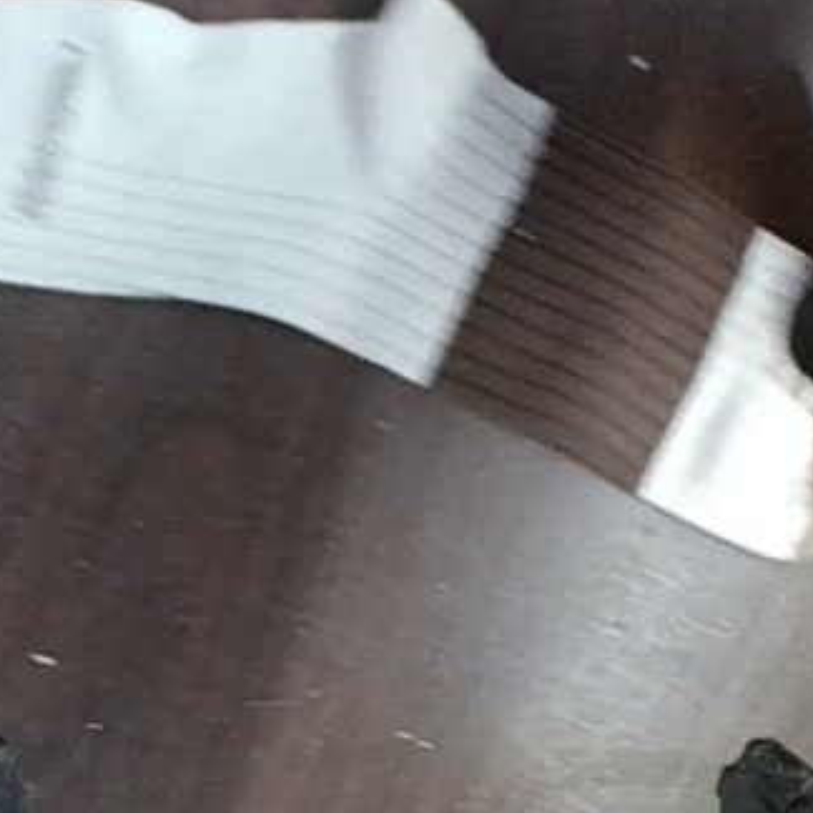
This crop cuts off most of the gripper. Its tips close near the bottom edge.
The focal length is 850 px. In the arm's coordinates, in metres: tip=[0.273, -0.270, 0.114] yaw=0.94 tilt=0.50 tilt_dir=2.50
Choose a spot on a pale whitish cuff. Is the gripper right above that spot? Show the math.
Pale whitish cuff: pixel (319, 179)
Where the gripper would land: (371, 612)
Offset right in the picture ≈ -0.014 m
Offset up in the picture ≈ 0.105 m
Picture right, in the arm's axes = (cos(yaw), sin(yaw)) = (cos(0.94), sin(0.94)) = (0.590, 0.808)
Picture up, in the arm's axes = (-sin(yaw), cos(yaw)) = (-0.808, 0.590)
Move = offset right · picture right + offset up · picture up = -0.014 · (0.590, 0.808) + 0.105 · (-0.808, 0.590) = (-0.093, 0.051) m
New position = tip + move = (0.273, -0.270) + (-0.093, 0.051) = (0.180, -0.219) m
Length of the move = √((-0.093)² + 0.051²) = 0.106 m
Lined up (within 0.02 m)? 0.106 ≥ 0.02, so no
